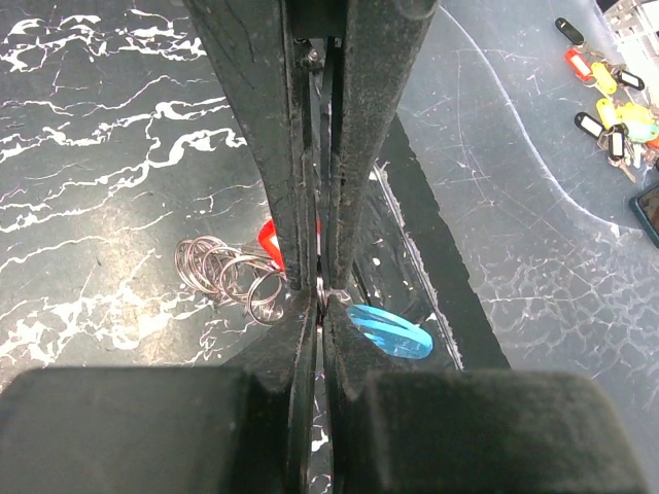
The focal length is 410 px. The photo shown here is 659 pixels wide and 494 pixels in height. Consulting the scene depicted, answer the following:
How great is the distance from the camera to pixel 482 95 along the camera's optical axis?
0.499m

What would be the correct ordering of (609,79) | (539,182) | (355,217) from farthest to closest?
1. (609,79)
2. (539,182)
3. (355,217)

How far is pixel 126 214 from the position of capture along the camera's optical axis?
37.0 cm

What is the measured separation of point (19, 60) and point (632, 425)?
0.751m

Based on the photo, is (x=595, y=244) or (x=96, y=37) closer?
(x=96, y=37)

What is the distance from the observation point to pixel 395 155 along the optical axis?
0.449 meters

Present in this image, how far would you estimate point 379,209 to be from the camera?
43.3 centimetres

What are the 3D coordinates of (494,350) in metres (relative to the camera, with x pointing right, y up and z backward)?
(0.187, -0.109, -0.434)

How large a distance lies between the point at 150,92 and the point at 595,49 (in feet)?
1.942

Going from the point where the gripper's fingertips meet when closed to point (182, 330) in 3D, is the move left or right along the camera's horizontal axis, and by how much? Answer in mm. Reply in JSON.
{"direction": "left", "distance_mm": 123}

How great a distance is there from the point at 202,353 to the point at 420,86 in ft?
1.254

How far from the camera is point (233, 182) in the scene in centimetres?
40.0

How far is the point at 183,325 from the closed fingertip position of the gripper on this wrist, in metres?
0.252

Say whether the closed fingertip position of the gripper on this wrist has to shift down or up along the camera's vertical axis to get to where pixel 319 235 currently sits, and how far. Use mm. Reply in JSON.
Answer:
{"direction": "up", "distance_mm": 23}

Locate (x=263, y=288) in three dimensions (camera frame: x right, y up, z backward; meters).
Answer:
(-0.056, -0.037, -0.387)

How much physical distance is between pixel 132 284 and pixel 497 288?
1.239 feet

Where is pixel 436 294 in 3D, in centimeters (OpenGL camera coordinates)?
(12.1, -4.8, -42.9)

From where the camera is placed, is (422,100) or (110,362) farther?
(422,100)

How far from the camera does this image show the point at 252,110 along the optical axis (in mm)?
80

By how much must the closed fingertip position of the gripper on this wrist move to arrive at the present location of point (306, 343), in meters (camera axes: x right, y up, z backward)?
(-0.002, -0.003, 0.054)

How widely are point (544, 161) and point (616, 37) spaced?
0.832 ft

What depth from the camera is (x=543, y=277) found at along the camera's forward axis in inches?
18.51

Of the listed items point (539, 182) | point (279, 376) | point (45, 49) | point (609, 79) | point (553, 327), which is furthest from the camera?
point (609, 79)

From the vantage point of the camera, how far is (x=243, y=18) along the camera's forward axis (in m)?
0.069

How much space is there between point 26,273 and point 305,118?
358mm

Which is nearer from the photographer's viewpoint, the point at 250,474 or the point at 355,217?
the point at 250,474

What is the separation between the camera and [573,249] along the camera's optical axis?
49.0 cm
